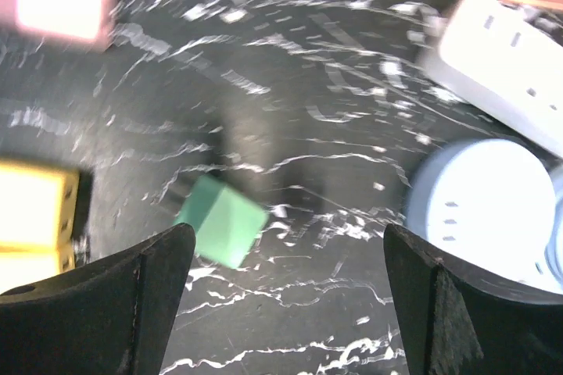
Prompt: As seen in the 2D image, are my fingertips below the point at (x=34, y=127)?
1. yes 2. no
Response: 1. yes

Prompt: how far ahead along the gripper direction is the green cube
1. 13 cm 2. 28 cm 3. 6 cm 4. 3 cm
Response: 4. 3 cm

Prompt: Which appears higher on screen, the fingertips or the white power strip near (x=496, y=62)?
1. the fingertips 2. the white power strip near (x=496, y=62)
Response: 2. the white power strip near (x=496, y=62)

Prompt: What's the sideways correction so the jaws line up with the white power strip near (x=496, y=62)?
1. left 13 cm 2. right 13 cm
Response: 2. right 13 cm

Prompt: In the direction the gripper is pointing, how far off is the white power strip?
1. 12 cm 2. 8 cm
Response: 1. 12 cm

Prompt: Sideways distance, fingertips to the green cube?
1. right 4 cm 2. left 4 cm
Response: 2. left 4 cm

